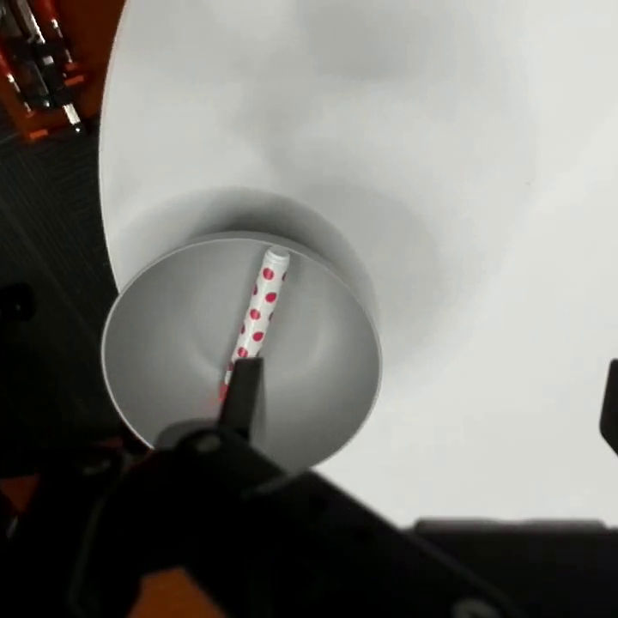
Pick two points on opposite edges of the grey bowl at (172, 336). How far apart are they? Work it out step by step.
Real size ~ 16.8 cm
Edge pixels: (106, 321), (379, 371)
Size in pixels = sqrt((379 - 106)**2 + (371 - 321)**2) = 278 px
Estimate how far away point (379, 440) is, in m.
0.502
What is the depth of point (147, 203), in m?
0.406
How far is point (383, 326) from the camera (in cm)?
45.3
